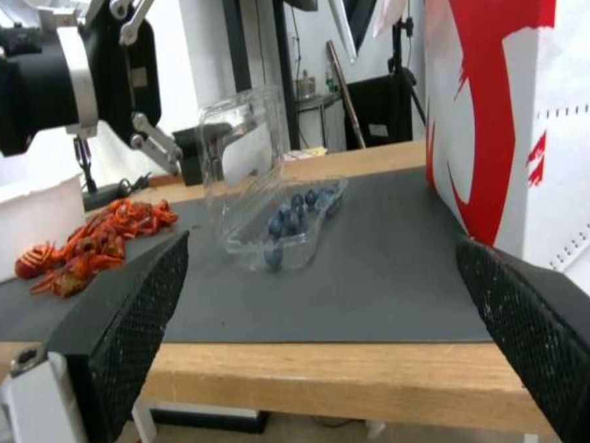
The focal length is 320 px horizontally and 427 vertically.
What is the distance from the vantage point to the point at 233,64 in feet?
3.194

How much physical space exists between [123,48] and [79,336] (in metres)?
0.214

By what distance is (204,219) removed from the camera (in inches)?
21.23

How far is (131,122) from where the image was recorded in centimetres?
25.7

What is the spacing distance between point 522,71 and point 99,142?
1.118 meters

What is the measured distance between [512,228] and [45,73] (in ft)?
1.011

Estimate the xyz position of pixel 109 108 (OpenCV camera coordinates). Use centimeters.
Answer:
(-14.3, -6.5, 24.7)

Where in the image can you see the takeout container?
(294, 231)

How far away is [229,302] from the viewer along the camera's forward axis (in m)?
0.294

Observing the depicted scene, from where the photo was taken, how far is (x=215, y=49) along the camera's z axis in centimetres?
100.4

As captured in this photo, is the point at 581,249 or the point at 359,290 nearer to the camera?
the point at 581,249

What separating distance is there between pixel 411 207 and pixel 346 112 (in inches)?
93.84

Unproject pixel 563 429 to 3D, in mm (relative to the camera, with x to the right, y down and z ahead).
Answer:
(62, 36, 73)

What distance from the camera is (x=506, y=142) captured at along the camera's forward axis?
200mm

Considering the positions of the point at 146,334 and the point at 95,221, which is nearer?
the point at 146,334

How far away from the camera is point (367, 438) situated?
1089mm

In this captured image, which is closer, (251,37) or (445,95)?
(445,95)

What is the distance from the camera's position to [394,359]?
19.5 cm
